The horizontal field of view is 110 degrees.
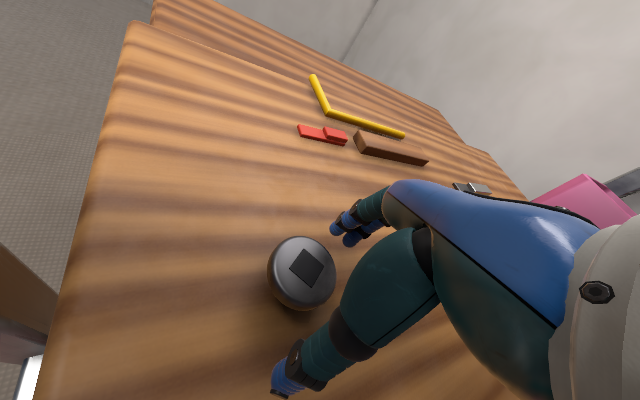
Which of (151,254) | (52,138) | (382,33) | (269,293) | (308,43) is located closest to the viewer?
(151,254)

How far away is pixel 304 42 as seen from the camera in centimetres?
209.4

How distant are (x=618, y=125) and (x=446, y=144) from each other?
83.3 centimetres

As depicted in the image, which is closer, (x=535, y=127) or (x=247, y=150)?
(x=247, y=150)

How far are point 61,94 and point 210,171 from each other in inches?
49.93

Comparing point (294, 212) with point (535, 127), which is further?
point (535, 127)

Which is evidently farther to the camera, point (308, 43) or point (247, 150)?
point (308, 43)

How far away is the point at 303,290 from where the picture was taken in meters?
0.160

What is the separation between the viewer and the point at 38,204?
0.709 metres

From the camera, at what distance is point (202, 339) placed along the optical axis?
14.3 cm

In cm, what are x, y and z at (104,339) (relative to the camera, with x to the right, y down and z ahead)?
(-11.7, 7.5, 12.3)

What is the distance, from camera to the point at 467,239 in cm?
6.3

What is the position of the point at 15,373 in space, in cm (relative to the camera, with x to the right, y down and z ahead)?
(-70.1, 40.0, 52.4)

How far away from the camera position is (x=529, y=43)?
1113 millimetres

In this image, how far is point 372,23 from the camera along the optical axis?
2002 mm

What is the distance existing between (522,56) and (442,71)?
414 mm

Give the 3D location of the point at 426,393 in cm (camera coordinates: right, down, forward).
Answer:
(9.3, 16.8, 19.8)

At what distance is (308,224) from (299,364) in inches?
5.67

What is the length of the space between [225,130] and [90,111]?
3.769 feet

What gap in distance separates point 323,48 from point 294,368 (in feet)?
8.485

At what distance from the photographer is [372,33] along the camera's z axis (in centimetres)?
199.7

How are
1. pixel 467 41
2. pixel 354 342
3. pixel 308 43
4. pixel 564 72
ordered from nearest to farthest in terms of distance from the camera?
pixel 354 342 → pixel 564 72 → pixel 467 41 → pixel 308 43

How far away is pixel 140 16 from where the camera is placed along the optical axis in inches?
57.99
